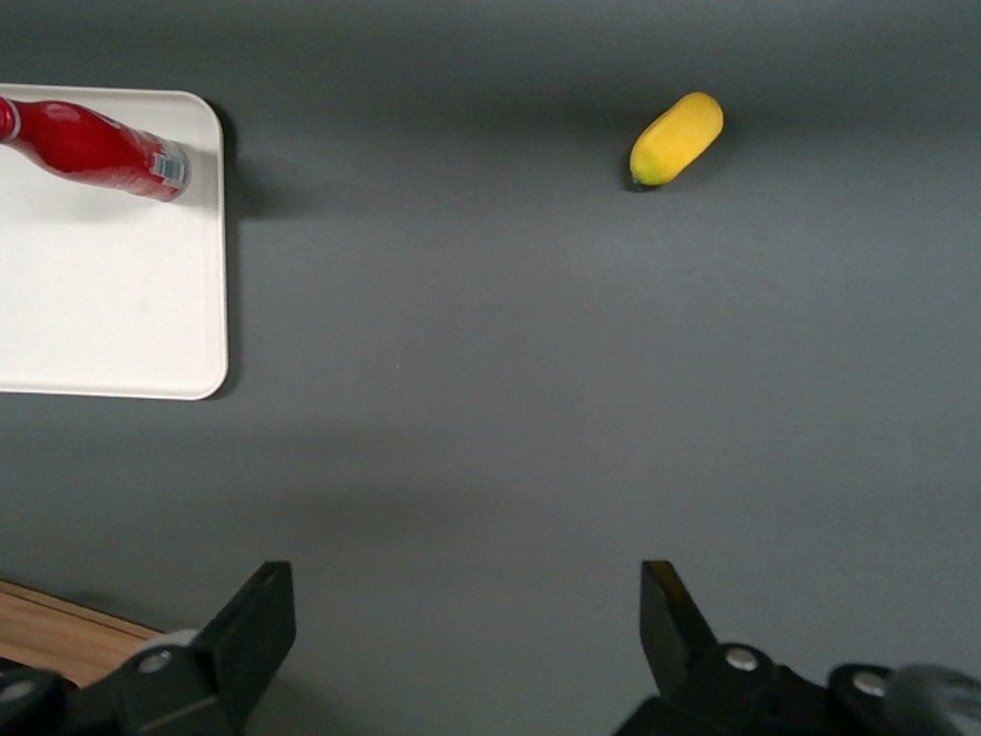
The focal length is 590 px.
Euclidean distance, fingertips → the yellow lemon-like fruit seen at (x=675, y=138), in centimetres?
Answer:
Looks like 41.2 centimetres.
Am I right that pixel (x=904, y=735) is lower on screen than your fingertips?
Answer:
Yes.
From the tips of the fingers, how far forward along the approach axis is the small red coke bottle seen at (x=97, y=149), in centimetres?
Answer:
25.8 centimetres in the pointing direction.
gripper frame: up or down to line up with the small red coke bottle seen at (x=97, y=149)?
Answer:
It's up.
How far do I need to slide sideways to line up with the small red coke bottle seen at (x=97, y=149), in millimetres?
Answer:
259 millimetres to the left, roughly.
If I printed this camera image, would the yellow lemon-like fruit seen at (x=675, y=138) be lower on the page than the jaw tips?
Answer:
No.
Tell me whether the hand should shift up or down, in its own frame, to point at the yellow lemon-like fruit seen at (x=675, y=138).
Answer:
It's up.
